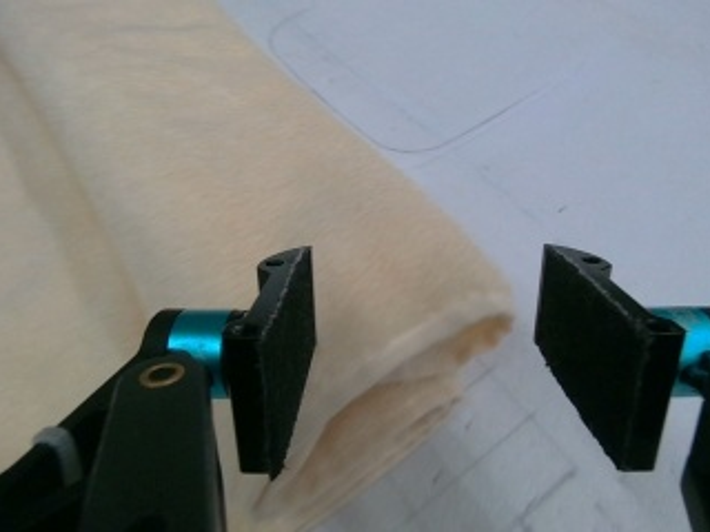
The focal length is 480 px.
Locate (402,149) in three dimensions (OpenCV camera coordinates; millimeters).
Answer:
(22, -54, 223)

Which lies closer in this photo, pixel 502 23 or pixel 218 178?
pixel 218 178

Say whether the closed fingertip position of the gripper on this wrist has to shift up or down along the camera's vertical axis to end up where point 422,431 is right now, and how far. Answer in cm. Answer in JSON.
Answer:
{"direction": "down", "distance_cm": 4.7}

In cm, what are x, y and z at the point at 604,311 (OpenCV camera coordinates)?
(4.2, 0.8, 7.8)

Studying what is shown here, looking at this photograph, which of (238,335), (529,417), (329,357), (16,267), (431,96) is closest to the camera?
(238,335)

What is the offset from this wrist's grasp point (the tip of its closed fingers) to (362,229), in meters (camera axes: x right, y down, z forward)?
(-0.011, -0.019, 0.056)

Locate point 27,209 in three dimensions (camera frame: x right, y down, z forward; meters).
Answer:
(-0.150, -0.026, 0.227)

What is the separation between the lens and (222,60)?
237mm

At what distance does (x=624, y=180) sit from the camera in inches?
7.91

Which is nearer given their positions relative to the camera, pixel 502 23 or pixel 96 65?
pixel 96 65

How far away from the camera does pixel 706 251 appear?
180 mm

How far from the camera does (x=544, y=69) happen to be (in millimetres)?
244

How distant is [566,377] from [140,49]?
246 mm

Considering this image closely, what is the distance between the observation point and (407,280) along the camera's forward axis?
149 millimetres

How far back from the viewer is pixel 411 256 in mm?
158

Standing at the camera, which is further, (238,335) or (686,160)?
(686,160)

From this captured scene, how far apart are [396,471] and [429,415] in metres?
0.020

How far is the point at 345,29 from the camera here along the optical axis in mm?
281

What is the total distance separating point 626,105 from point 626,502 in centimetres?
17.8

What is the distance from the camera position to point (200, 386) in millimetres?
67

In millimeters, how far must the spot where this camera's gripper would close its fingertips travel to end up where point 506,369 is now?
69

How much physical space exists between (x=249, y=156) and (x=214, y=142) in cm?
1.8

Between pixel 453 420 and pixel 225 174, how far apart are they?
12.4 centimetres

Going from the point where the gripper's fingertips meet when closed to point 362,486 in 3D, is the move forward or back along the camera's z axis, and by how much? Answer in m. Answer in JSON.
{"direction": "forward", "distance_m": 0.035}

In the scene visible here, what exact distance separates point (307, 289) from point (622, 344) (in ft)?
0.198

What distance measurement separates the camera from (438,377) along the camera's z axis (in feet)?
0.529

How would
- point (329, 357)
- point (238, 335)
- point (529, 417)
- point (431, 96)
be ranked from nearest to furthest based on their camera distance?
point (238, 335) < point (329, 357) < point (529, 417) < point (431, 96)
